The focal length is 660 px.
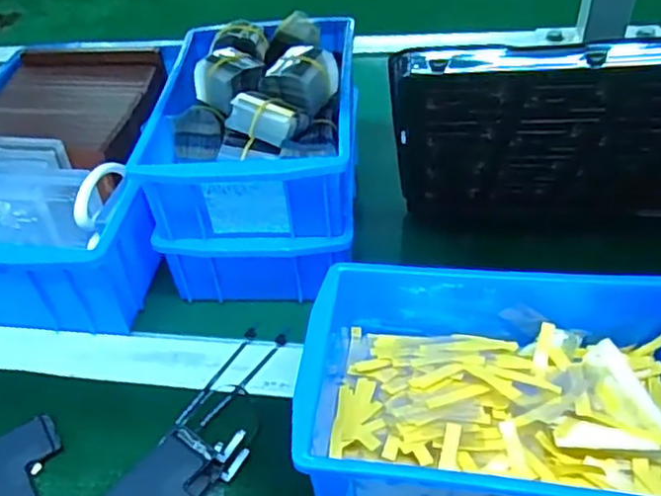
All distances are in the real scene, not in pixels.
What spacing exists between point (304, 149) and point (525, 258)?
213 millimetres

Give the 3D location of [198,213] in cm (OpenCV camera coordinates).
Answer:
(-8.3, -2.1, 40.8)

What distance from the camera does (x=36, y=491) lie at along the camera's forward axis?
356 mm

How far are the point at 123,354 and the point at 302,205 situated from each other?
0.525 feet

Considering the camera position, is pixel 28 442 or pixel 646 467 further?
pixel 28 442

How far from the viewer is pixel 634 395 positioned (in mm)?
351

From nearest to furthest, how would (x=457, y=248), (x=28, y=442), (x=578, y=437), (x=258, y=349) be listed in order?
(x=578, y=437)
(x=28, y=442)
(x=258, y=349)
(x=457, y=248)

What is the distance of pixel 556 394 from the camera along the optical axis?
1.184ft

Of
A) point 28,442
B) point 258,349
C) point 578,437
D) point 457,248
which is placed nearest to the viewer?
point 578,437

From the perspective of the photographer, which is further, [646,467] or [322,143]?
[322,143]

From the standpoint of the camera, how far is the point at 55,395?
40.6cm

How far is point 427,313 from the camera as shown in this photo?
41.3 centimetres

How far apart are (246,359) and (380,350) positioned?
91mm

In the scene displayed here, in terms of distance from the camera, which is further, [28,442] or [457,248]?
[457,248]

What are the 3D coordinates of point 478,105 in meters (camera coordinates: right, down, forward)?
(0.073, -0.070, 0.335)

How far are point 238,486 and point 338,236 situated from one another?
0.161 meters

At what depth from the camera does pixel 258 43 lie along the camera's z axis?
0.485 m

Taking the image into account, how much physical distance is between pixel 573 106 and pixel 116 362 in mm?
311

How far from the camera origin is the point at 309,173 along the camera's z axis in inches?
15.01

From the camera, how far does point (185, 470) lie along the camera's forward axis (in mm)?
351

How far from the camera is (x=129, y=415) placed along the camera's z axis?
393 millimetres

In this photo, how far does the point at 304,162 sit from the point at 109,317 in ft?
0.575

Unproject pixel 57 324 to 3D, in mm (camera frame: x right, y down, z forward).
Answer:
(-192, 54, 446)
